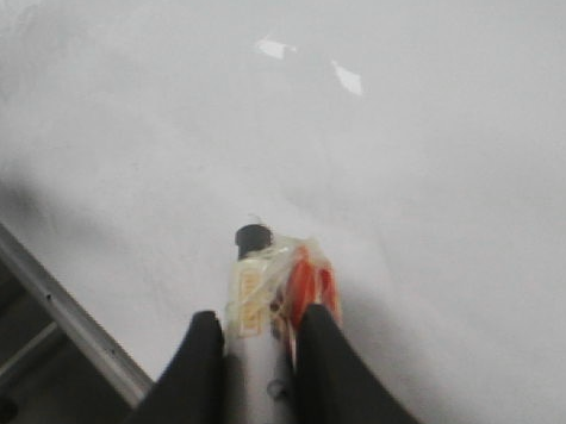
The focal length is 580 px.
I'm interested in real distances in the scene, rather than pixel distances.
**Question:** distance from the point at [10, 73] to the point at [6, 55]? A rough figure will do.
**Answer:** From the point at [10, 73] to the point at [6, 55] it is 12 millimetres.

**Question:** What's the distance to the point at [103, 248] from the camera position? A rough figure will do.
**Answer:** The point at [103, 248] sits 317 millimetres from the camera.

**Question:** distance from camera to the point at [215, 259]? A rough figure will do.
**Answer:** The range from the camera to the point at [215, 259] is 268 millimetres.

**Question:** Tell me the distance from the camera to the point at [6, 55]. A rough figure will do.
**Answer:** From the viewpoint of this photo, the point at [6, 55] is 359 millimetres away.

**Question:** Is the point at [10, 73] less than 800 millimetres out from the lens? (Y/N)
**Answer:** Y

